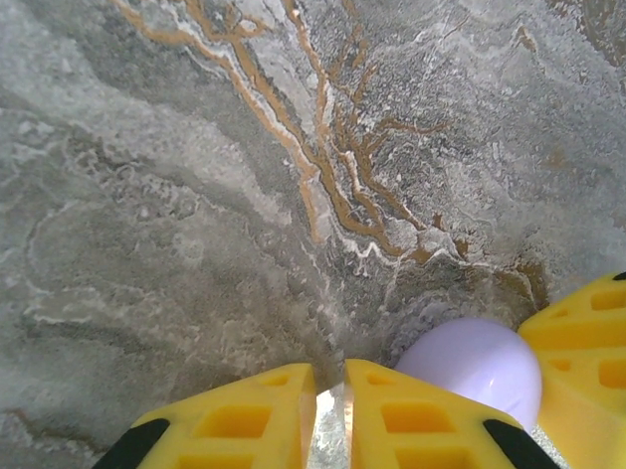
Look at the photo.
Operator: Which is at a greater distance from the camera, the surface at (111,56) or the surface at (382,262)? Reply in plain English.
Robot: The surface at (382,262), I'd say.
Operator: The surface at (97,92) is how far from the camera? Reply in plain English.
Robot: I'd say 6.5 centimeters.
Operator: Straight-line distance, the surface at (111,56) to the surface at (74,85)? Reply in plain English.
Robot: Looks like 0.8 centimeters.
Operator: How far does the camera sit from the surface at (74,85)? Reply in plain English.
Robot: 6.4 centimeters from the camera.
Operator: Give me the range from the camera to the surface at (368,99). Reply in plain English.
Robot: 9.0 centimeters, roughly.
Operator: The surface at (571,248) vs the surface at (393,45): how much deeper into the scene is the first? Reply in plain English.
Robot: The surface at (571,248) is farther by 4.6 centimeters.
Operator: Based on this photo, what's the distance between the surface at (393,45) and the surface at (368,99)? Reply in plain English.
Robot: I'd say 1.5 centimeters.
